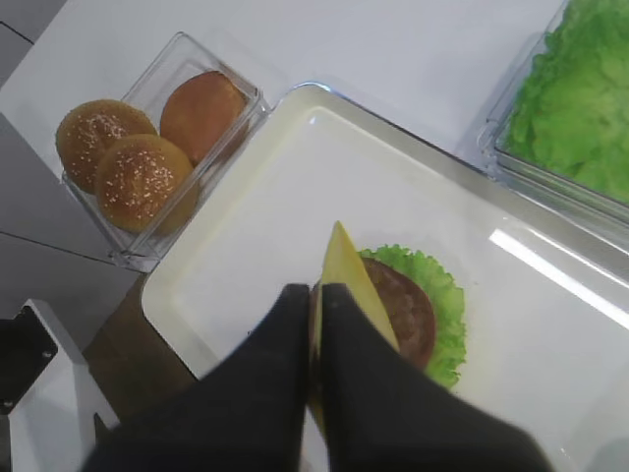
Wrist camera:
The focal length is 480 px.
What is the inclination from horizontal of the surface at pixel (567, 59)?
72 degrees
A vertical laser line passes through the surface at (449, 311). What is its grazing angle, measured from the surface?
86 degrees
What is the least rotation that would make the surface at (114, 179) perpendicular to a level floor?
72 degrees
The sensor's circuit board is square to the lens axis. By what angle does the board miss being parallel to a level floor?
29 degrees
